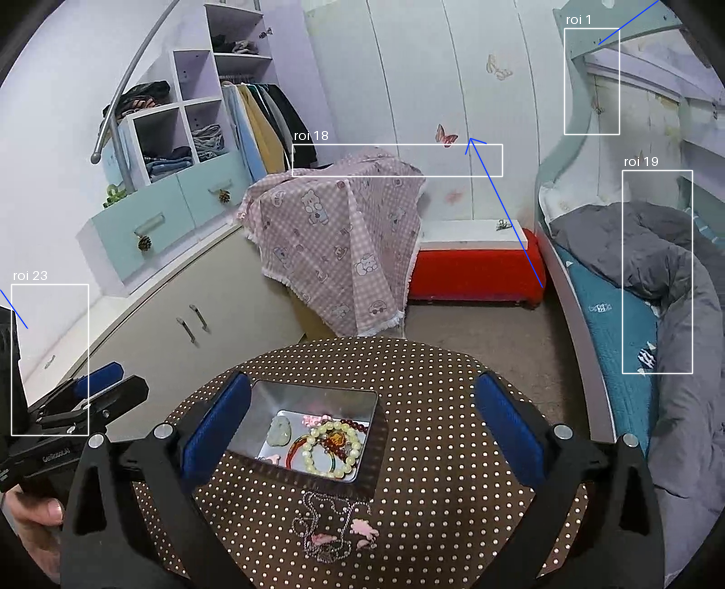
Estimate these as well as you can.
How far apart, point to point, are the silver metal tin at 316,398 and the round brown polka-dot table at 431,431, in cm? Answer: 12.6 centimetres
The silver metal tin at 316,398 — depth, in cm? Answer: 28.1 centimetres
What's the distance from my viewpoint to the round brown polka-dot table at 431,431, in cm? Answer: 26.4 centimetres
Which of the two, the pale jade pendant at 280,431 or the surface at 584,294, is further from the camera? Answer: The surface at 584,294
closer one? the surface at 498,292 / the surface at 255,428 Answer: The surface at 255,428
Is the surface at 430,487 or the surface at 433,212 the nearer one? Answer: The surface at 430,487
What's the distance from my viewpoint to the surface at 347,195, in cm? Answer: 88.5 centimetres
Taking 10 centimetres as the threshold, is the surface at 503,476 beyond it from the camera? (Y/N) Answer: Y
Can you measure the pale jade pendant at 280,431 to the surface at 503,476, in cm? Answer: 25.0 centimetres
